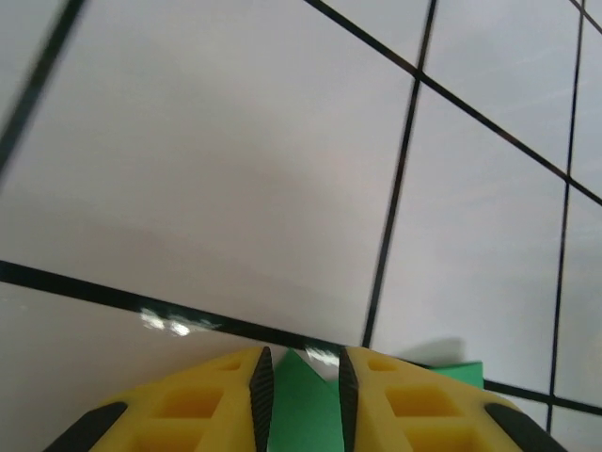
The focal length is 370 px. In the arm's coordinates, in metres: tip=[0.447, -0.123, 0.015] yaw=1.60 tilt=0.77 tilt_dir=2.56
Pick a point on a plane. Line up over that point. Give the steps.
Plane: pixel (301, 409)
Where the gripper would land: (292, 359)
Gap right in the picture ≈ 0.004 m
Gap up in the picture ≈ -0.013 m
Picture right, in the arm's axes = (cos(yaw), sin(yaw)) = (cos(1.60), sin(1.60)) = (-0.029, 1.000)
Picture up, in the arm's axes = (-sin(yaw), cos(yaw)) = (-1.000, -0.029)
Move = gap right × picture right + gap up × picture up = 0.004 × (-0.029, 1.000) + (-0.013) × (-1.000, -0.029) = (0.013, 0.004) m
New position = tip + move = (0.447, -0.123) + (0.013, 0.004) = (0.460, -0.119) m
Distance to move = √(0.013² + 0.004²) = 0.014 m
Lined up before moving (within 0.02 m)? 0.014 < 0.02, so yes
